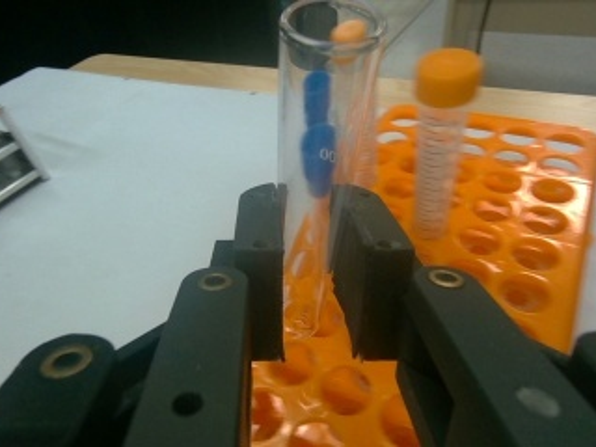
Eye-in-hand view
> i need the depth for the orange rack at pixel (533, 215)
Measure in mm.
195 mm
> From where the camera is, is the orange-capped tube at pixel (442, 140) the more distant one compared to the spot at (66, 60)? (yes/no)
no
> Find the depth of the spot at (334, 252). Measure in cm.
9.4 cm
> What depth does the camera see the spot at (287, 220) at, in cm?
8.8 cm
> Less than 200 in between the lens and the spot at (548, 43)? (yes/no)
yes
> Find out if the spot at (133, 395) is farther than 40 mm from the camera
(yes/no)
yes
